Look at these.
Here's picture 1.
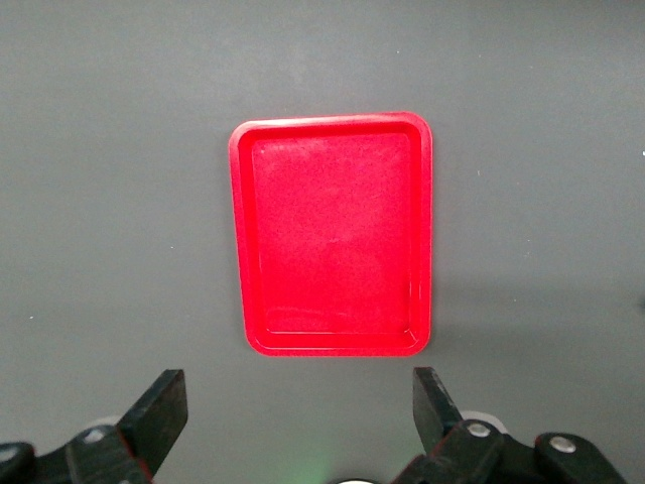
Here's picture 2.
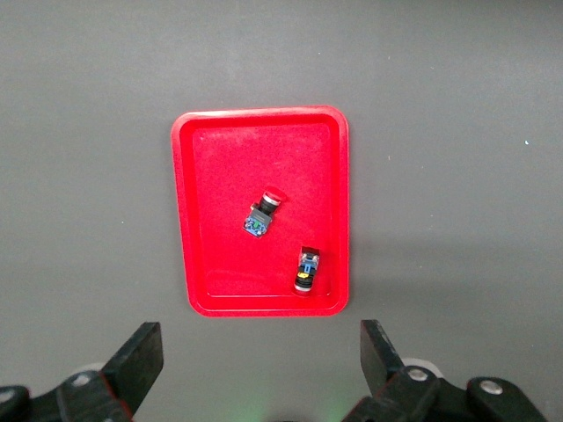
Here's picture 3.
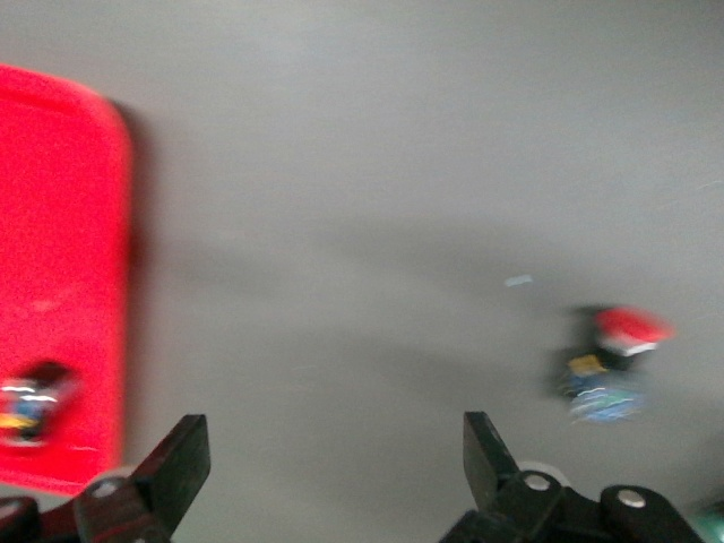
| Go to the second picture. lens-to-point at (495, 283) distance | 56.3 centimeters |
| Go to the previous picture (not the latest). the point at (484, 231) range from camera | 54.7 centimeters |
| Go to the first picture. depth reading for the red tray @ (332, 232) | 55.9 centimeters |
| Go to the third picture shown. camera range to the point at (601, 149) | 28.4 centimeters |
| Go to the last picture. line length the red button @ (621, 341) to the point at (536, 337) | 5.6 centimeters |
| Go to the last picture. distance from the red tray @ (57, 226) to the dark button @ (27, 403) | 14.5 centimeters |
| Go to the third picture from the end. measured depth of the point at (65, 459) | 10.0 centimeters |
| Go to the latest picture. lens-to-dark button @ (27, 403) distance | 34.5 centimeters |
